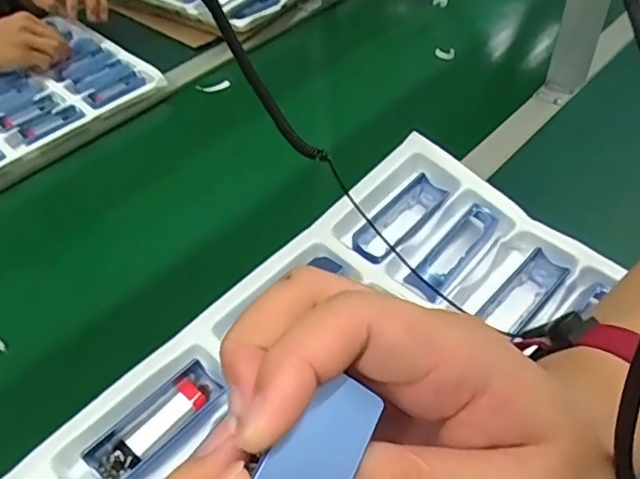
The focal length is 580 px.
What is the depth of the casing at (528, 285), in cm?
39.1
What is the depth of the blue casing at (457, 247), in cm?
40.0
